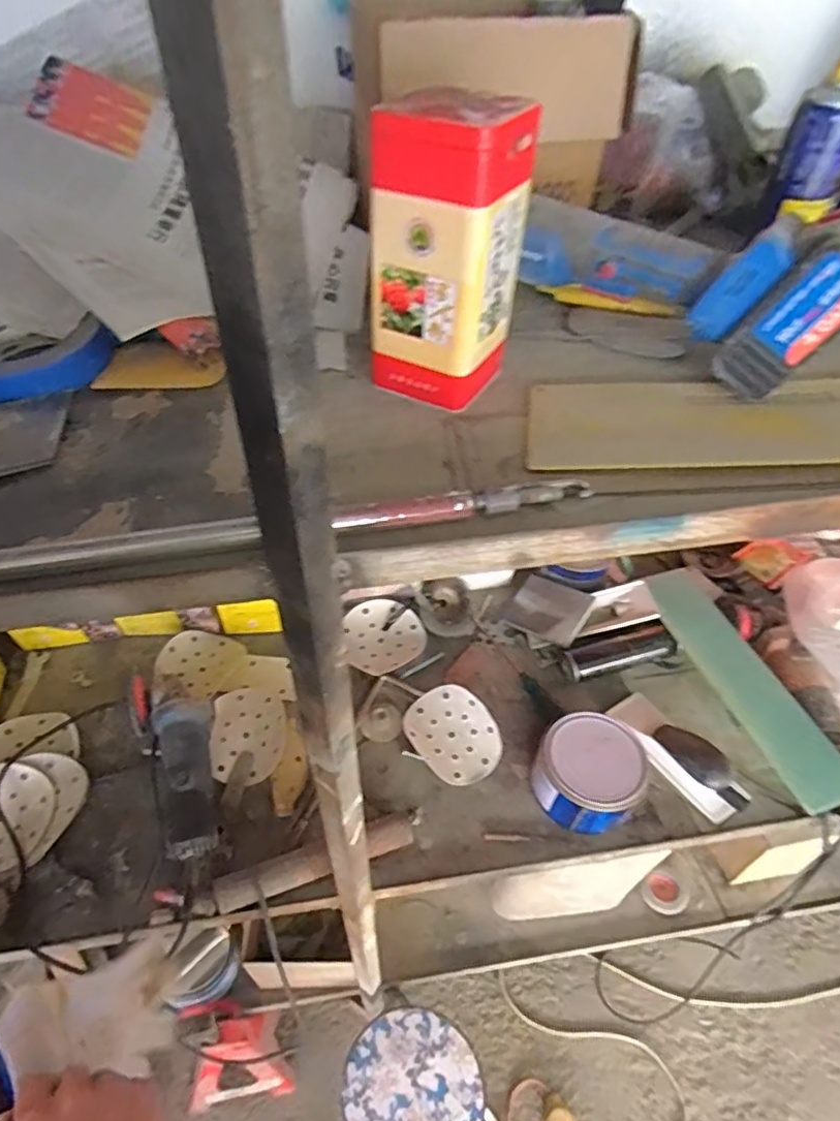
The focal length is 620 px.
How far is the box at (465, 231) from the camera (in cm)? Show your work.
Endpoints: (465, 90), (422, 403)
True size ~ 21.1 cm
Size in the image = sqrt((465 - 422)**2 + (403 - 90)**2) = 316 px
Depth = focal length * true size / size in the image = 620 * 21.1 / 316 = 41.4 cm
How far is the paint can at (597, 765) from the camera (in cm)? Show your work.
Endpoints: (590, 712), (590, 835)
True size ~ 16.1 cm
Size in the image = 835 - 712 = 123 px
Depth = focal length * true size / size in the image = 620 * 16.1 / 123 = 81.2 cm
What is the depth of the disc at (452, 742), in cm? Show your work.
Endpoints: (425, 692), (483, 780)
True size ~ 15.1 cm
Size in the image = sqrt((483 - 425)**2 + (780 - 692)**2) = 105 px
Depth = focal length * true size / size in the image = 620 * 15.1 / 105 = 89.2 cm
